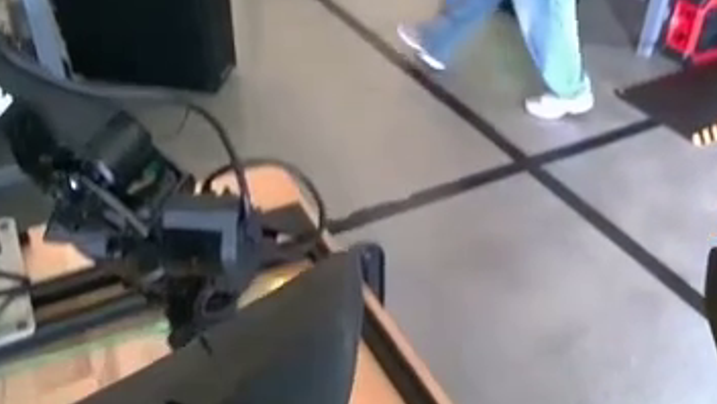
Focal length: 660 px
> Estimate how far from the lens pixel (636, 103) is. A rough figure will do.
274cm.
> Estimate how far from the lens pixel (550, 354) is. A rough figure will do.
172cm.
> Estimate how far from the lens pixel (27, 123) is. A rough figure will do.
49cm.
